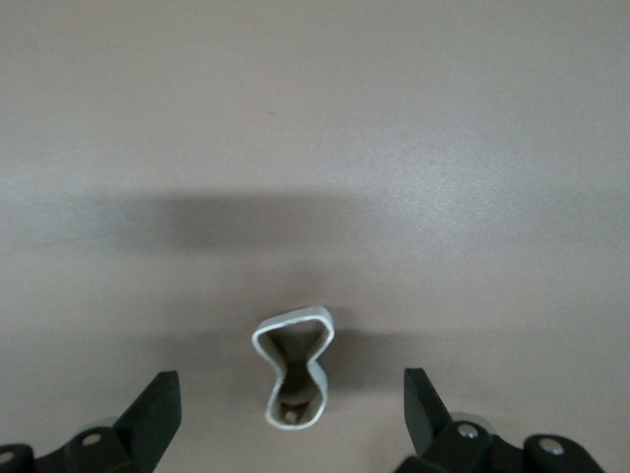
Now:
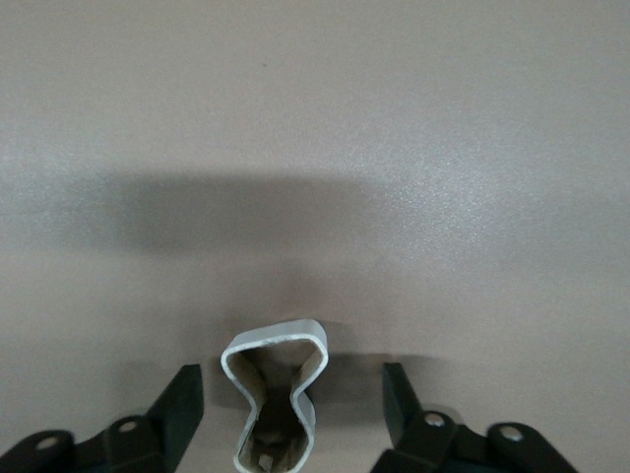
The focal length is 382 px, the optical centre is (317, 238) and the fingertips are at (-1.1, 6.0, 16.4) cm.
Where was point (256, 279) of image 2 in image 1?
[273, 276]
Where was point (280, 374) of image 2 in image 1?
[298, 346]
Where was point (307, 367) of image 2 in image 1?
[318, 340]
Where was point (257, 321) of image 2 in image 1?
[275, 309]
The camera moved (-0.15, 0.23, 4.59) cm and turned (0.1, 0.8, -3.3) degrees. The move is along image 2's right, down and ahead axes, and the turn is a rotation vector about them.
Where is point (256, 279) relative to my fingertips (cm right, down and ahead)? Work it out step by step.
Match in image 1: (273, 276)
Lens distortion: small
With the camera's turn undone = (273, 276) rotated by (-0.1, -0.8, 3.3) degrees = (265, 274)
Disparity in x = 265 − 256 = 9 px, too small to triangulate
Estimated depth ≈ 15.0 cm
Right of the camera = (x − centre x) × depth / focal length = (256 − 317) × 15.0 / 382 = -2.4 cm
Down from the camera = (y − centre y) × depth / focal length = (279 − 238) × 15.0 / 382 = 1.6 cm
Offset = (right, down, depth) − fingertips = (-2.4, 1.6, 15.0) − (-1.1, 6.0, 16.4) = (-1.3, -4.4, -1.4) cm
Between the fingers? no
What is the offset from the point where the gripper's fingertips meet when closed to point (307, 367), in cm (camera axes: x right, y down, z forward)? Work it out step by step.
Match in image 1: (318, 340)
Lens distortion: small
With the camera's turn undone = (318, 340) rotated by (-0.1, -0.8, 3.3) degrees = (307, 340)
Disparity in y = 340 − 367 = -27 px
Pixels from centre = 340 − 238 = 102 px
Depth = (focal length × move down − pixels from centre × move ahead) / disparity = (382 × 0.23 − 102 × 4.59) / (-27) = (87.86 − 468.18) / (-27) = -380.32 / (-27) = 14.1 cm
Right of the camera = (x − centre x) × depth / focal length = (307 − 317) × 14.1 / 382 = -0.4 cm
Down from the camera = (y − centre y) × depth / focal length = (367 − 238) × 14.1 / 382 = 4.8 cm
Offset = (right, down, depth) − fingertips = (-0.4, 4.8, 14.1) − (-1.1, 6.0, 16.4) = (0.7, -1.2, -2.3) cm
Between the fingers? maybe
